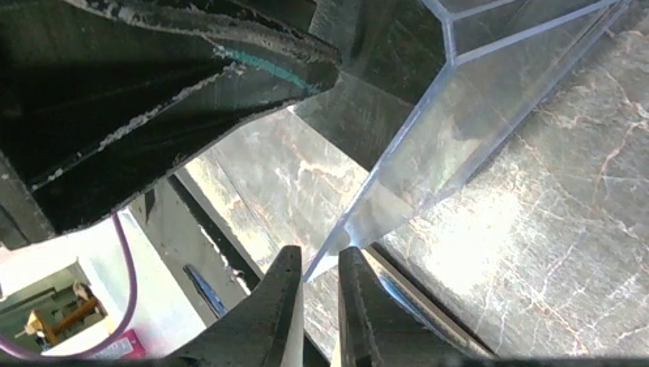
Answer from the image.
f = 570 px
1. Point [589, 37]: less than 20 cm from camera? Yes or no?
yes
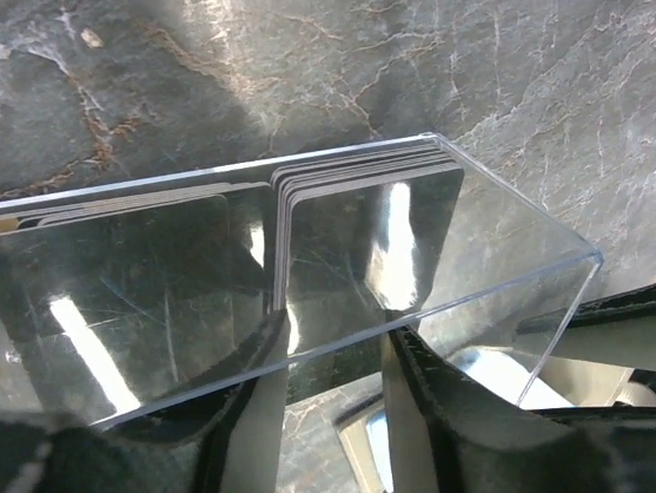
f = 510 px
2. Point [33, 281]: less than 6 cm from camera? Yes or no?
no
